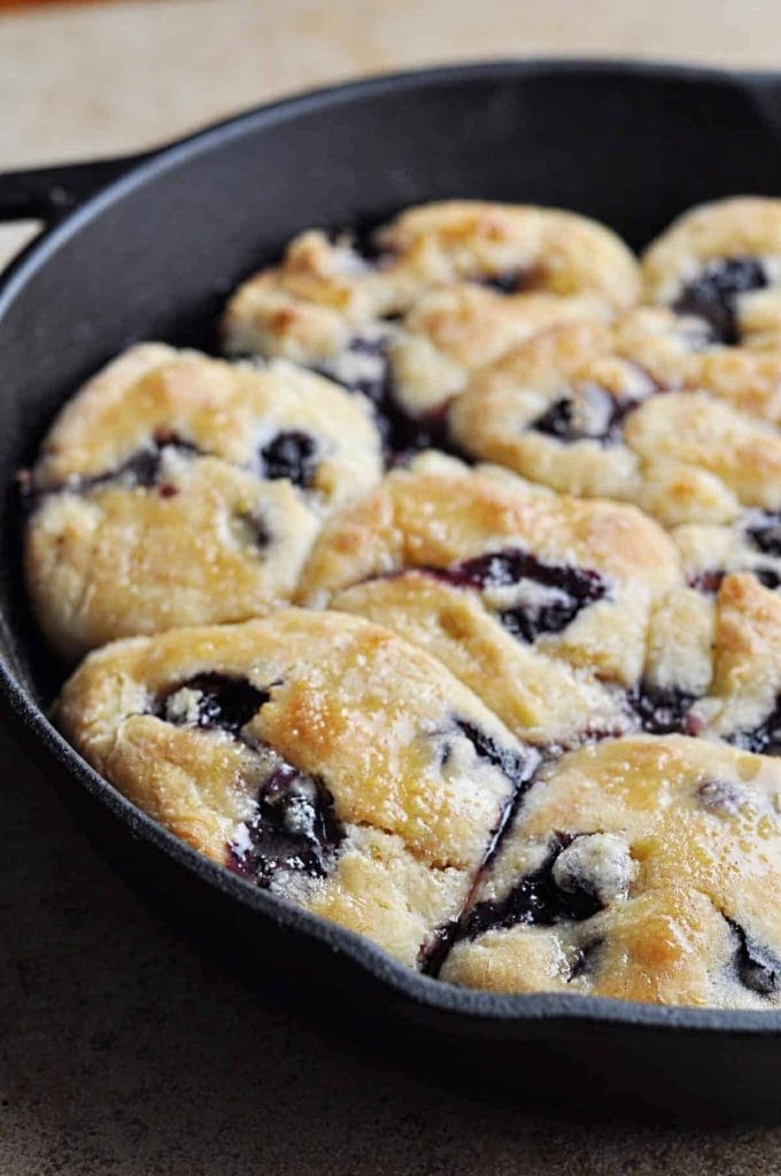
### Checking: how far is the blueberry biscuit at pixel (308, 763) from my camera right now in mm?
About 355 mm.

